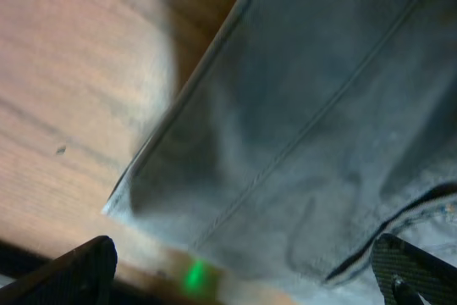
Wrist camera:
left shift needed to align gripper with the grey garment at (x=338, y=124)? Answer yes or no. no
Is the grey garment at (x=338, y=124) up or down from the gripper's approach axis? up
